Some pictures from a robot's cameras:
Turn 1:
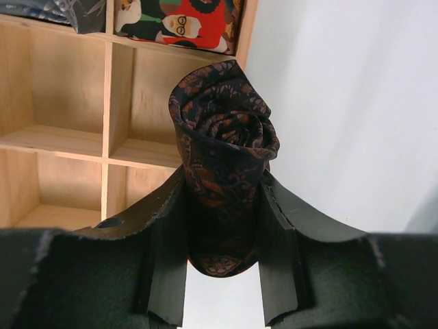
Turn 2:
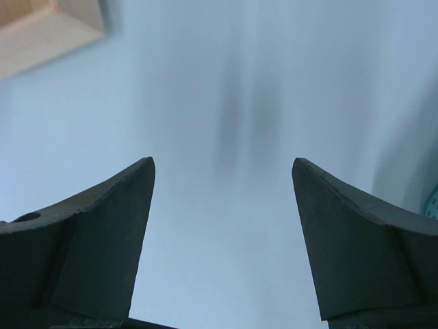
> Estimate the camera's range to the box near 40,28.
0.284m.
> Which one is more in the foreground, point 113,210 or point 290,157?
Point 113,210.
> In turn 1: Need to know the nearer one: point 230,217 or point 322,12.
Point 230,217.
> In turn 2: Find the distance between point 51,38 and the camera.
0.301m.
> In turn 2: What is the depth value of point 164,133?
0.314m.
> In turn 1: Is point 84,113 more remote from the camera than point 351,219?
Nope.
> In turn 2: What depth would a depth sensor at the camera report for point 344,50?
0.281m.
